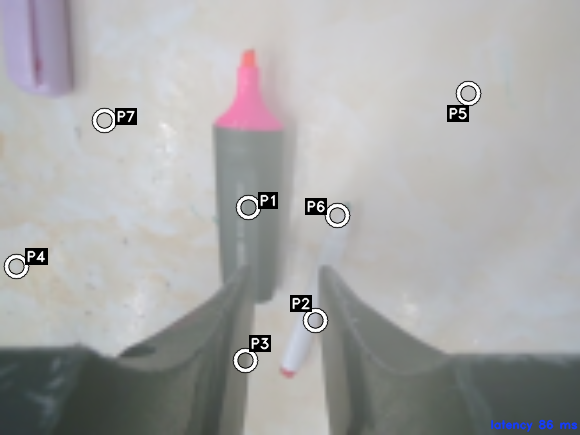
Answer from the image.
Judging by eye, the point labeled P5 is 129 millimetres from the camera.
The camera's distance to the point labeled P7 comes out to 179 millimetres.
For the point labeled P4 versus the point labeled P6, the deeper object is the point labeled P4.
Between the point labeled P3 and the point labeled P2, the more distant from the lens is the point labeled P2.
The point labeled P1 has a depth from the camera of 151 millimetres.
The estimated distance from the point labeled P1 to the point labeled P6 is 35 millimetres.
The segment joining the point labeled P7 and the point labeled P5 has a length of 152 millimetres.
